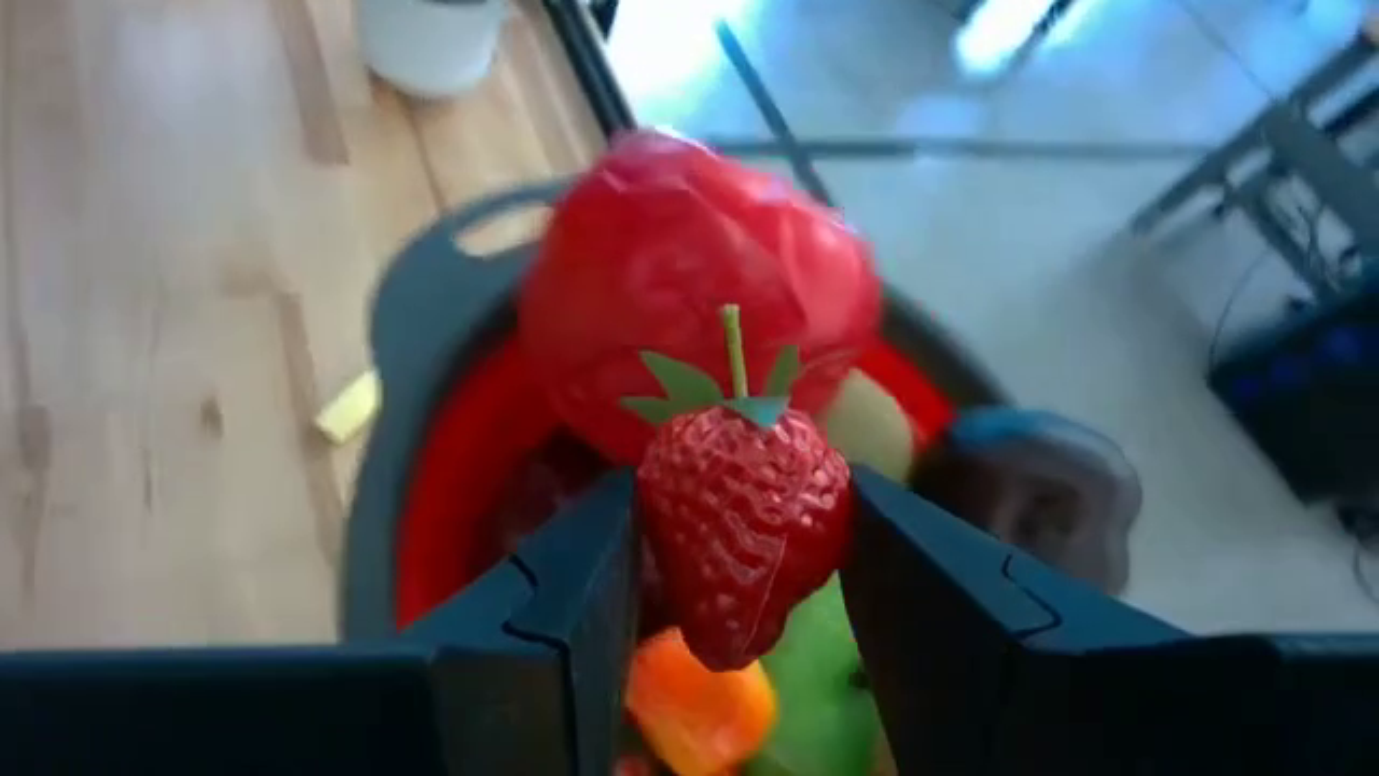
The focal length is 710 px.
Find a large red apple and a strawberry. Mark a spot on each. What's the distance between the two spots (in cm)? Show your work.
Large red apple: pixel (681, 236), depth: about 13.2 cm
Strawberry: pixel (744, 494), depth: about 9.3 cm
Difference across the image: about 4.3 cm
Depth difference = 13.2 - 9.3 = 3.9 cm
Straight-line distance = sqrt(difference across the image^2 + depth difference^2) = sqrt(4.3^2 + 3.9^2) = 5.8 cm
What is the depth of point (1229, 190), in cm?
247.6
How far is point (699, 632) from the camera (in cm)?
9.5
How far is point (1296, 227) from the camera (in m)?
2.385
